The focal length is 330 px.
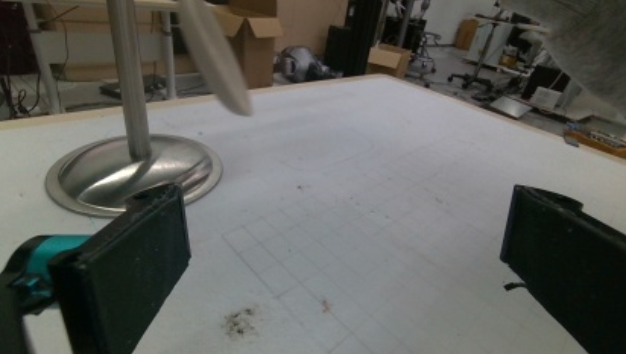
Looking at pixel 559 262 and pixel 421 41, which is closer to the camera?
pixel 559 262

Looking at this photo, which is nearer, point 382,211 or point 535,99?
point 382,211

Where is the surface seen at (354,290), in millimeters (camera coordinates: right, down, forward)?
(29, 80, 231)

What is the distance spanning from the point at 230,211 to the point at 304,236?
0.07 metres

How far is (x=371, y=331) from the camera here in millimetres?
205

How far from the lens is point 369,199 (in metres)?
0.33

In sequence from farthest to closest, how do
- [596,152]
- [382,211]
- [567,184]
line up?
[596,152], [567,184], [382,211]

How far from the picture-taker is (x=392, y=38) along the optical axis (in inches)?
138.55

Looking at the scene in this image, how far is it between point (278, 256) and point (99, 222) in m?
0.14

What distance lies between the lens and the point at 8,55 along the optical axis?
181.5 cm

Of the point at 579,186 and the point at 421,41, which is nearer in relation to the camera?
the point at 579,186

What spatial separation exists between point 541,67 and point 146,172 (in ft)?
12.46

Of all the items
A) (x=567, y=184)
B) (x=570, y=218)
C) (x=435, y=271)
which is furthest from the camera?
(x=567, y=184)

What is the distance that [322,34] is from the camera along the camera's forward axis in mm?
3260

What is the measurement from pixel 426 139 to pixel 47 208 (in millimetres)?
453

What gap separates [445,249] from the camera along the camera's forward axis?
0.28 m

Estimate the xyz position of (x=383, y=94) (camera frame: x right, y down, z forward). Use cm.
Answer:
(14.3, -16.6, 66.8)

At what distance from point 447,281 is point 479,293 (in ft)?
0.08

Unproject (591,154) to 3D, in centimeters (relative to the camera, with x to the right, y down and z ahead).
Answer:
(46.9, -3.8, 55.2)

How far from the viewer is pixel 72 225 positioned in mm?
244

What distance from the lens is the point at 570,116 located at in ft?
9.87

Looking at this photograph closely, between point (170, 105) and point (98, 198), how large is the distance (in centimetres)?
22.9

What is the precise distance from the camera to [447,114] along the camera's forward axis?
61.8 cm
